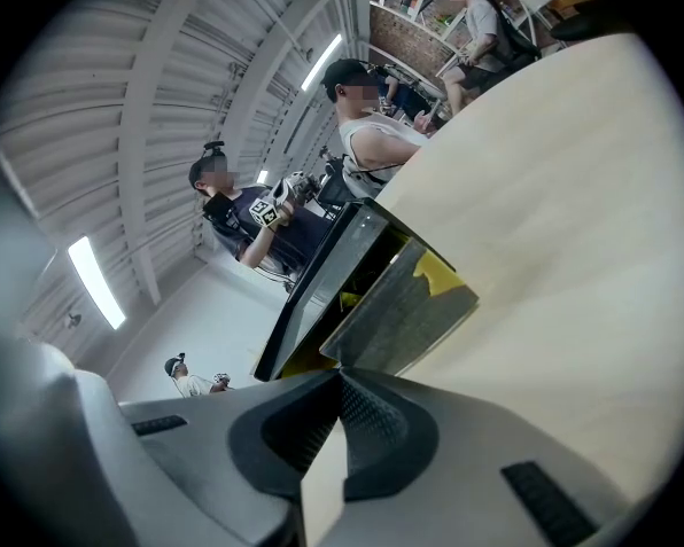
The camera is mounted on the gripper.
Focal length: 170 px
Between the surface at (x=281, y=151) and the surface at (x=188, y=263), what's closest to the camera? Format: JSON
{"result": "surface at (x=188, y=263)"}
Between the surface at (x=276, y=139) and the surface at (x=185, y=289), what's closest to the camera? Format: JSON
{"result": "surface at (x=185, y=289)"}
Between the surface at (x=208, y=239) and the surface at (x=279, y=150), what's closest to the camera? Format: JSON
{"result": "surface at (x=208, y=239)"}
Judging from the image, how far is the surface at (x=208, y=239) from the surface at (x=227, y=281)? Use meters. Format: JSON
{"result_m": 0.98}
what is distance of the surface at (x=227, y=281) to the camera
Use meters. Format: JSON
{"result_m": 3.29}
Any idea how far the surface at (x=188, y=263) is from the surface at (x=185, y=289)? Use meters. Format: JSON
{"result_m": 0.62}
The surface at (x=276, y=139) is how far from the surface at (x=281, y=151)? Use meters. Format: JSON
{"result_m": 0.56}
